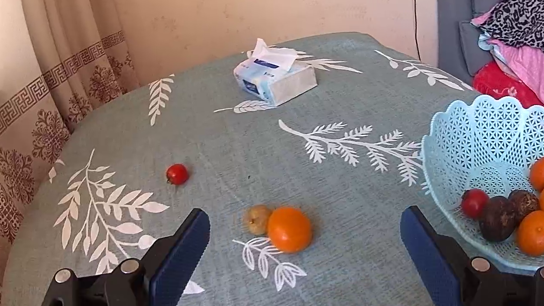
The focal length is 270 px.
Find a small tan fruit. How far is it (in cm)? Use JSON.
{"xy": [257, 219], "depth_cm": 22.8}
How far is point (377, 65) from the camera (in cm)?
49.6
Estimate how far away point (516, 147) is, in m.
0.24
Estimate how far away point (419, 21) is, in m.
1.38
